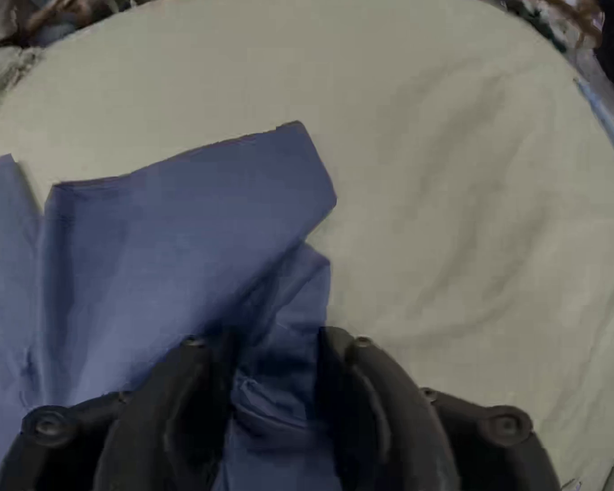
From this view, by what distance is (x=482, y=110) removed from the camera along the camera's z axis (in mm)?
155

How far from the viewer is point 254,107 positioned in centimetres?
14.6

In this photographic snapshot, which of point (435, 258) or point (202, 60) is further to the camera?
point (202, 60)

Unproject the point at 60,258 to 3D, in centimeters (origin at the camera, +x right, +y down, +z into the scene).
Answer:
(-13.4, 1.2, 9.5)

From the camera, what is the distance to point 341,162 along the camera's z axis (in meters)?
0.130

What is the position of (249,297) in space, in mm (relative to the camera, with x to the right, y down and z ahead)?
(-24, 22, 105)

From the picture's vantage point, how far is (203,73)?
0.539 ft

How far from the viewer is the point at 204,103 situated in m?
0.149

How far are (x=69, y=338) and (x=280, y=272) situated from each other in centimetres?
12.3

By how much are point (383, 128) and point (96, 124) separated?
22.6 centimetres

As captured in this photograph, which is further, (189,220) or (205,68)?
(205,68)

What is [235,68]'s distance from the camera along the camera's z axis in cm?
16.5

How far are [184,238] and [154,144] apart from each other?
83mm

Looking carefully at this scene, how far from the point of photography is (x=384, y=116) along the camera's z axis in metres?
0.145

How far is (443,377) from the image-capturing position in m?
0.097

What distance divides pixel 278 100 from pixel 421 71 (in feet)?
0.427

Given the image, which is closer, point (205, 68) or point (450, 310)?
point (450, 310)

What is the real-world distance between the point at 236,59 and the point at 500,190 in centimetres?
22.4

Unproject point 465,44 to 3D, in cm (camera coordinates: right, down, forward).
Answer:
(20.4, -23.2, 20.5)

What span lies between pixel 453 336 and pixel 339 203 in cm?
8.3

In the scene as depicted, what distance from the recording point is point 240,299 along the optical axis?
10.5cm
